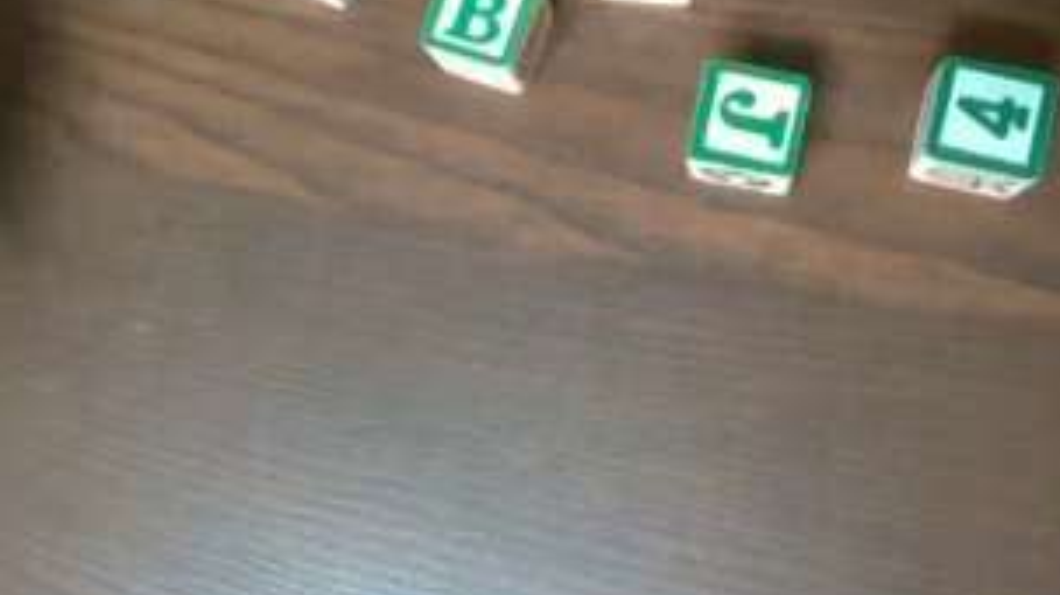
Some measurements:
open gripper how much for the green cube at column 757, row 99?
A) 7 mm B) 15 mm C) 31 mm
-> C) 31 mm
